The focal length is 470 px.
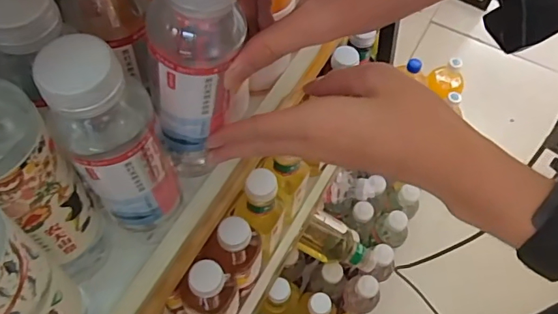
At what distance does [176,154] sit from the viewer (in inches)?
14.03

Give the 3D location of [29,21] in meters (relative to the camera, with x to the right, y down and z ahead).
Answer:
(-0.132, -0.072, 0.250)

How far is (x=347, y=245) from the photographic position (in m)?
0.90

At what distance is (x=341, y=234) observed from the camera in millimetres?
856

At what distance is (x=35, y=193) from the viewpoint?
0.863ft

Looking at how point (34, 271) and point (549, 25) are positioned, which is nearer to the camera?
point (34, 271)

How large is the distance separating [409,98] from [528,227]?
0.317 ft

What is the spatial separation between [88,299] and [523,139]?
4.248ft

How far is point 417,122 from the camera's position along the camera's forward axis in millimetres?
280

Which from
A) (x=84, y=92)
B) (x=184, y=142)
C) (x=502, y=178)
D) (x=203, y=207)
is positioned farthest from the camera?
(x=203, y=207)

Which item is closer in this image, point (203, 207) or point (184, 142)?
point (184, 142)

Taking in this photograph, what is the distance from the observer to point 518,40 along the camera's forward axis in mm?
279

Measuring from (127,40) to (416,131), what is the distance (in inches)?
7.65

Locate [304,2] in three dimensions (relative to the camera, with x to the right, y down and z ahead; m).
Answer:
(0.014, -0.084, 0.258)

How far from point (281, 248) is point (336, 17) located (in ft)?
1.71

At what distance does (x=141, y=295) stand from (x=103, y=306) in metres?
0.04

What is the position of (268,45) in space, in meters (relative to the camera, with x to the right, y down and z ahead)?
(-0.006, -0.064, 0.271)

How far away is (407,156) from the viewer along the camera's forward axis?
0.945 ft

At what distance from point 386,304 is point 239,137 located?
768 mm

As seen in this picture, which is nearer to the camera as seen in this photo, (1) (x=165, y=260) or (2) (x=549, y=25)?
(2) (x=549, y=25)

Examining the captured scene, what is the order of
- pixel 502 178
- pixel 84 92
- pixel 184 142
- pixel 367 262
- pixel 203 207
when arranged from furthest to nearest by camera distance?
pixel 367 262 → pixel 203 207 → pixel 184 142 → pixel 502 178 → pixel 84 92

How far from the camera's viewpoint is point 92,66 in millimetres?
234

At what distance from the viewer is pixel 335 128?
28.6cm
